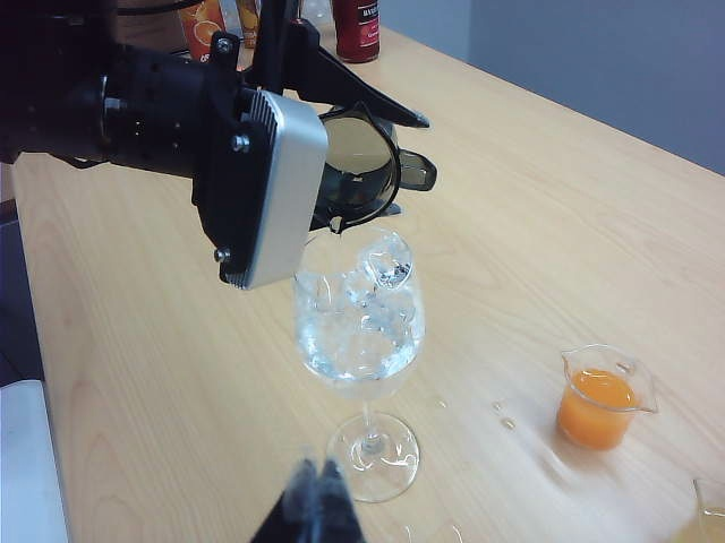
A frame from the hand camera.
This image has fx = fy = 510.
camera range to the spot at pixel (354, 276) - 28.3 cm
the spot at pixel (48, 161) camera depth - 80.2 cm
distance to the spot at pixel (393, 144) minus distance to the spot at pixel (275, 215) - 8.8 cm
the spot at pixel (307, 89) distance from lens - 24.7 cm
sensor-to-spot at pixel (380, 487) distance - 38.5 cm
